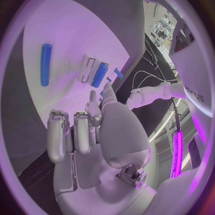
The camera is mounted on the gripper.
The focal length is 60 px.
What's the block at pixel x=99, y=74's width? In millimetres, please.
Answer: Around 23 millimetres across.
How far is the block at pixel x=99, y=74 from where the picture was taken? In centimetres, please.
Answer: Approximately 15.5 centimetres.
